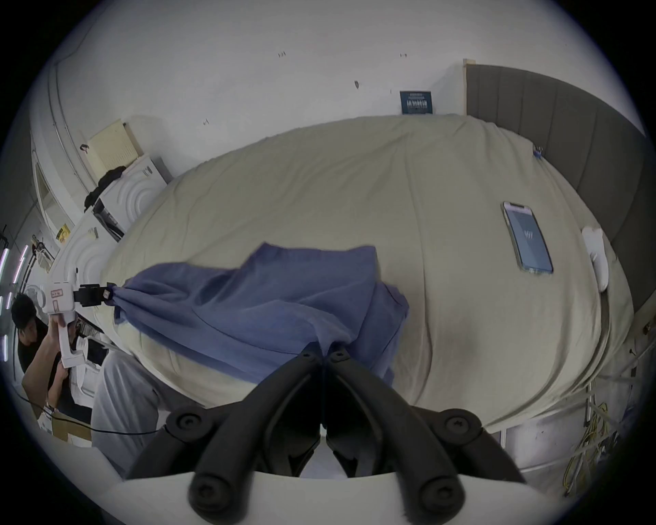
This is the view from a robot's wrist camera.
Compute the depth of point (249, 280) in camera coordinates.
Depth: 26.1cm.
Now find how far point (373, 217) is from point (379, 261).
Somewhere around 8.4cm.
Compare the depth of point (160, 241) and point (415, 160); which is closer to the camera?
Going with point (415, 160).
Say the depth of point (373, 217).
Approximately 29.2cm.
Judging by depth only, is point (379, 261) nearer to the viewer than point (427, 283)?
no
How far is point (221, 148) from where the picture was taken?
Looks like 107.8cm.
